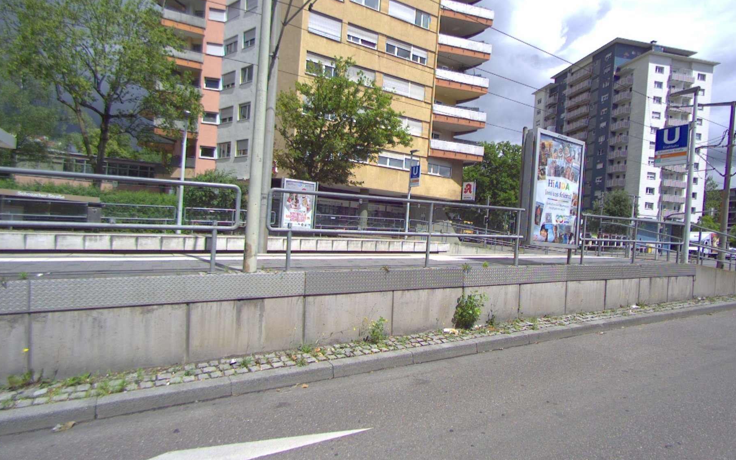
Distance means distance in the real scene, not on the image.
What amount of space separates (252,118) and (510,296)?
4537 millimetres

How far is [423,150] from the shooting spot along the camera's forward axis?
32.5m

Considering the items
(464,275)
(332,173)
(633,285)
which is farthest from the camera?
(332,173)

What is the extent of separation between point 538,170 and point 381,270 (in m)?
3.40

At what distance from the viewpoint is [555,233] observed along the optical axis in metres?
6.93

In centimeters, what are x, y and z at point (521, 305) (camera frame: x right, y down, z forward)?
(245, 115, 636)

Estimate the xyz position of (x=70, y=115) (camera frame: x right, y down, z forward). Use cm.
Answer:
(-2208, -819, 3039)

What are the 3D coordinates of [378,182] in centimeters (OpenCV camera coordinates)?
(79, -351, 3071)

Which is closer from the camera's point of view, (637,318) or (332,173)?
(637,318)

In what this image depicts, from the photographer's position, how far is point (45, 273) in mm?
3688

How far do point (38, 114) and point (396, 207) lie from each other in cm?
2720

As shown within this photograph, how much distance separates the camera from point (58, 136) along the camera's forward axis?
110 feet

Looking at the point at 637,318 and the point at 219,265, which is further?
the point at 637,318

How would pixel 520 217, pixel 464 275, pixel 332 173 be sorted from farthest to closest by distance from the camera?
pixel 332 173, pixel 520 217, pixel 464 275

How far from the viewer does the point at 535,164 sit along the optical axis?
259 inches

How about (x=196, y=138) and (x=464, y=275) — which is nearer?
(x=464, y=275)

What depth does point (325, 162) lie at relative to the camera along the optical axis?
77.7 ft

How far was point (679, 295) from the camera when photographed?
913 centimetres

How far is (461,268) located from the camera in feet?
18.9

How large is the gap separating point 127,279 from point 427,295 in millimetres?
3502

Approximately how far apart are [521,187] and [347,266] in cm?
346

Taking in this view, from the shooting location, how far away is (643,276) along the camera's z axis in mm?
8246

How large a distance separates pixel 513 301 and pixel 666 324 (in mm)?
2872
